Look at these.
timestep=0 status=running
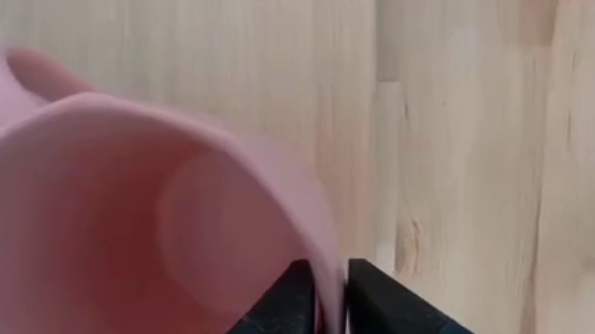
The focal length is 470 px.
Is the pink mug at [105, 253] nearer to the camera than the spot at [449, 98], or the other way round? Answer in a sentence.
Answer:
Comparing how far the spot at [449, 98] and the pink mug at [105, 253] are from the camera, the nearer is the pink mug at [105, 253].
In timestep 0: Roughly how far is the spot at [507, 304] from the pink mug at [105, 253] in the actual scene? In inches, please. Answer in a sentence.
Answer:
The spot at [507, 304] and the pink mug at [105, 253] are 11.0 inches apart.
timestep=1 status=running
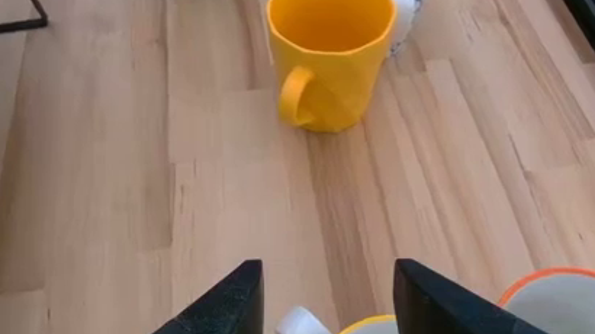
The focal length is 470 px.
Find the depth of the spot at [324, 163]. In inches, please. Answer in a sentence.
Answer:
The distance from the camera to the spot at [324, 163] is 15.1 inches.
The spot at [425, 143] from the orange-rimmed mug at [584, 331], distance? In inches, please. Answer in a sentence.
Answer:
Going straight from the spot at [425, 143] to the orange-rimmed mug at [584, 331] covers 7.7 inches.
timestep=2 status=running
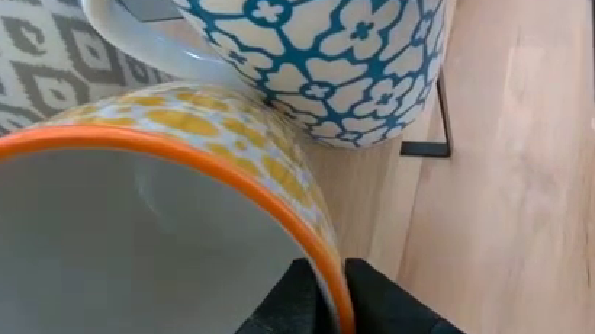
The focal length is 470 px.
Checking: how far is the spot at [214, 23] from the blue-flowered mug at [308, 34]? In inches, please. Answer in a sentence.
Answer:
A straight line from the spot at [214, 23] to the blue-flowered mug at [308, 34] would be 0.9 inches long.
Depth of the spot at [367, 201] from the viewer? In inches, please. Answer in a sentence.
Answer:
The camera is separated from the spot at [367, 201] by 13.6 inches.
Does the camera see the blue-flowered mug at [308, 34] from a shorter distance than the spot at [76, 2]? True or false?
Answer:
True.
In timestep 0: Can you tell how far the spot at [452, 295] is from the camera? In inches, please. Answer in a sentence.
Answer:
The camera is separated from the spot at [452, 295] by 12.8 inches.
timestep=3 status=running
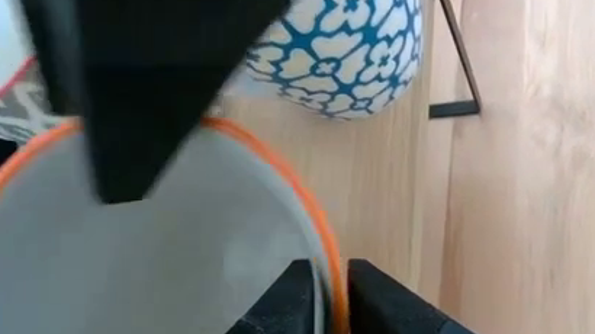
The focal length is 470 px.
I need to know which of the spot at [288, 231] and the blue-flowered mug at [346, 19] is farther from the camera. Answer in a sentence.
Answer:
Comparing how far the spot at [288, 231] and the blue-flowered mug at [346, 19] are from the camera, the farther is the blue-flowered mug at [346, 19].
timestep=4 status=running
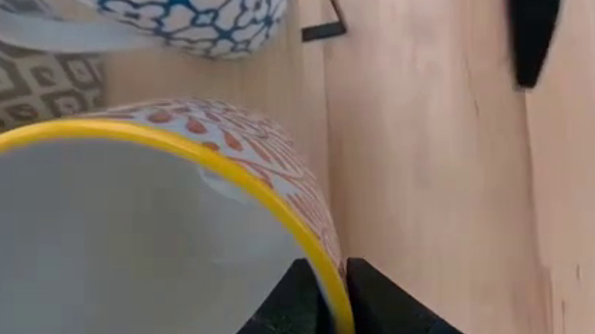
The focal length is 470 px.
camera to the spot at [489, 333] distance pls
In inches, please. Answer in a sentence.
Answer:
In camera coordinates, the spot at [489, 333] has a depth of 12.1 inches.
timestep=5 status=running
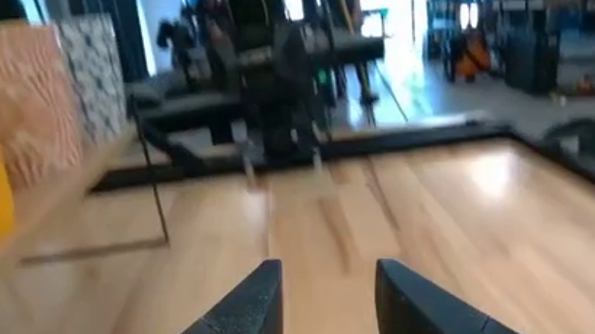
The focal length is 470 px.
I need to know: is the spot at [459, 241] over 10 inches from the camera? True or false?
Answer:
True.
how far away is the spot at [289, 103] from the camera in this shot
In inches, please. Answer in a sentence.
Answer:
The camera sees the spot at [289, 103] at a depth of 29.1 inches.
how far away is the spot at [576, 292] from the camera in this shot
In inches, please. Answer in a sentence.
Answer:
The spot at [576, 292] sits 14.8 inches from the camera.
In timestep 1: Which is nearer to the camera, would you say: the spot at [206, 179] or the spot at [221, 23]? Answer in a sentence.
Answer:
Of the spot at [206, 179] and the spot at [221, 23], the camera is closer to the spot at [206, 179].
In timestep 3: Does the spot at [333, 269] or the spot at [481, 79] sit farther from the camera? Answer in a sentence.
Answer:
Given the spot at [333, 269] and the spot at [481, 79], the farther one from the lens is the spot at [481, 79].
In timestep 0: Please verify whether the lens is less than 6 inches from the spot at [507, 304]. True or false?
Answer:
False.
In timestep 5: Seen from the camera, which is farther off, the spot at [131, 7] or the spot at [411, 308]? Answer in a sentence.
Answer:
Of the spot at [131, 7] and the spot at [411, 308], the more distant from the viewpoint is the spot at [131, 7].
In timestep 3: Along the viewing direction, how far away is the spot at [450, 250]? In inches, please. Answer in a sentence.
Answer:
The photo places the spot at [450, 250] at a depth of 12.6 inches.
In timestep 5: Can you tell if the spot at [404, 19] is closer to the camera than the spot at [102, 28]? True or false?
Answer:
False.
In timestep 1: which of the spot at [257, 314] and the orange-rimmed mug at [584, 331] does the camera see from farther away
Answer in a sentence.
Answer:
Of the two, the spot at [257, 314] and the orange-rimmed mug at [584, 331], the farther is the orange-rimmed mug at [584, 331].
